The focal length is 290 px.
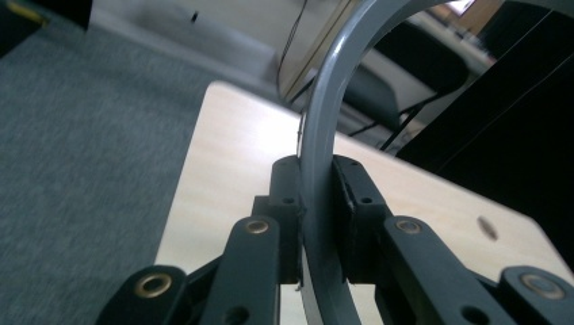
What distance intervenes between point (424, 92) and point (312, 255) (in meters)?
1.791

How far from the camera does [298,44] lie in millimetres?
1476

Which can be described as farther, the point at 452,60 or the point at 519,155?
the point at 519,155

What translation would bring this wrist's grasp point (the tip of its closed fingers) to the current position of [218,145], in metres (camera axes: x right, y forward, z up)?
(-0.088, 0.219, 0.027)

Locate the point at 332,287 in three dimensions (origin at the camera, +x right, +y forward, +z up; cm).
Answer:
(1.3, 8.8, -3.8)

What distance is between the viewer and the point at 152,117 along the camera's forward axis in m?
1.148

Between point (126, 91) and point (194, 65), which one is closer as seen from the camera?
point (126, 91)

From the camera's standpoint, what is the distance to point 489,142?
60.47 inches

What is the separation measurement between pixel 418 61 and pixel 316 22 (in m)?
0.554

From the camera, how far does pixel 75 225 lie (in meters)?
0.791

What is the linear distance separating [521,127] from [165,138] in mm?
1636

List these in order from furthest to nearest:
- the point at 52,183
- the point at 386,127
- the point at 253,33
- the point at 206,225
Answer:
1. the point at 253,33
2. the point at 386,127
3. the point at 52,183
4. the point at 206,225

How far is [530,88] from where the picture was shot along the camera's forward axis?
4.339 feet

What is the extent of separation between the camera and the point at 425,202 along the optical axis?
491 millimetres

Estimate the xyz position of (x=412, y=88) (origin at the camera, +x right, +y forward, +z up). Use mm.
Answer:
(696, 1638, 413)

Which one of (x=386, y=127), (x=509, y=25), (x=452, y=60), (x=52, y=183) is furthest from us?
(x=509, y=25)

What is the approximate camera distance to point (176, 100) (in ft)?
4.166

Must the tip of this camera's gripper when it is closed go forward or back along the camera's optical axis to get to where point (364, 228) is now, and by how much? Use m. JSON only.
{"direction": "back", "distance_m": 0.039}

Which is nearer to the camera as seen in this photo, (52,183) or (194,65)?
(52,183)

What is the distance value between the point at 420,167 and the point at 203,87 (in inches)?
50.33

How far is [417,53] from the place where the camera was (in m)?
1.054

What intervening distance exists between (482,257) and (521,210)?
1.126 meters

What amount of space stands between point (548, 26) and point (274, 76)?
1.299m

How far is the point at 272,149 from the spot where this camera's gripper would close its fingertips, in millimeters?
264

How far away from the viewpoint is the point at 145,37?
1.423m

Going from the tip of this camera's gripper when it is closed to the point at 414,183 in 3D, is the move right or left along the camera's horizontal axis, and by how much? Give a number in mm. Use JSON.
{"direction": "right", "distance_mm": 212}

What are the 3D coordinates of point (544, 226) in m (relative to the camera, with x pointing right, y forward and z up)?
(1.082, 1.226, -0.271)
